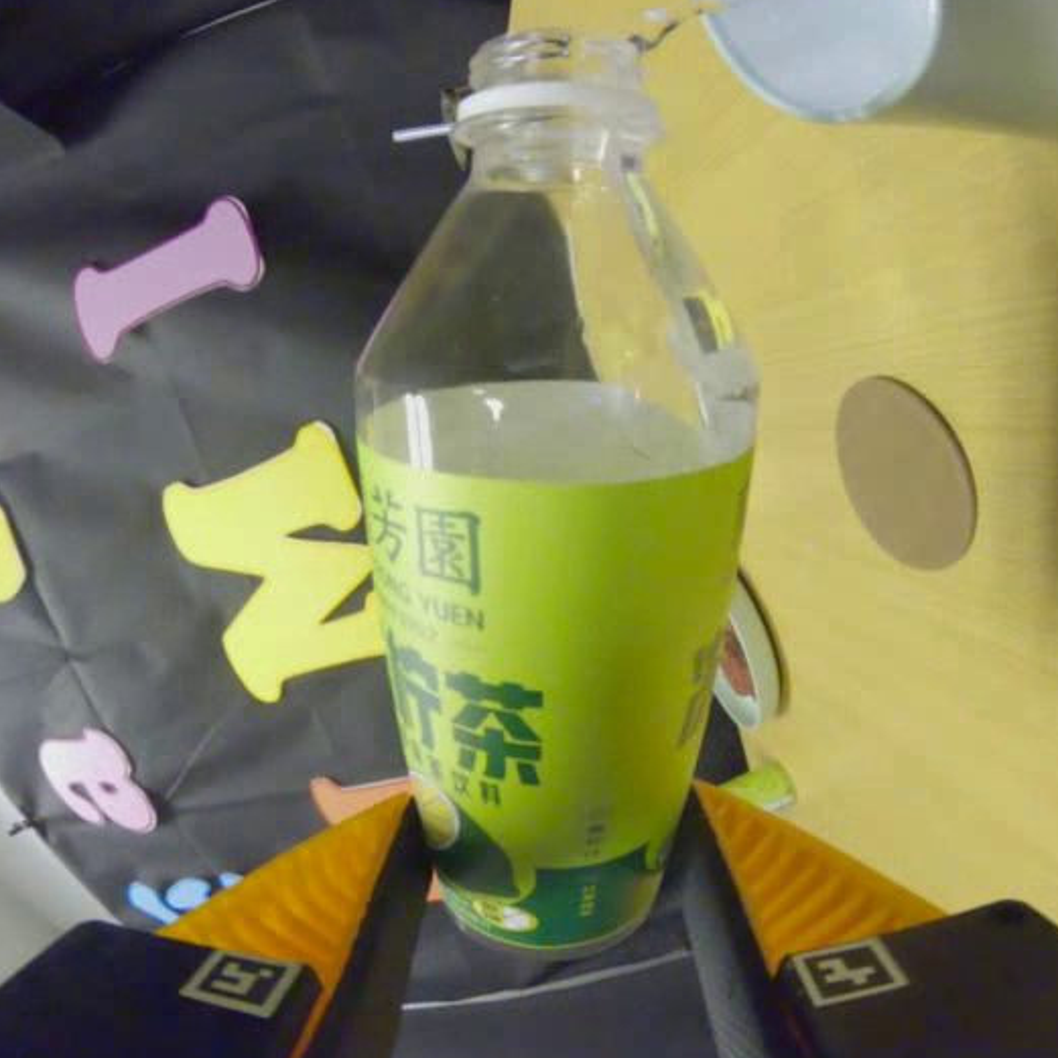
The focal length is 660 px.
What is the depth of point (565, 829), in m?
0.101
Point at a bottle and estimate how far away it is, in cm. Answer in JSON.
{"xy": [553, 596], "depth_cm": 8.3}
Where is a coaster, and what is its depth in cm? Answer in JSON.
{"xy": [906, 472], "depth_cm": 30.8}
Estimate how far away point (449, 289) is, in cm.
8.0
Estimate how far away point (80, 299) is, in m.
0.688
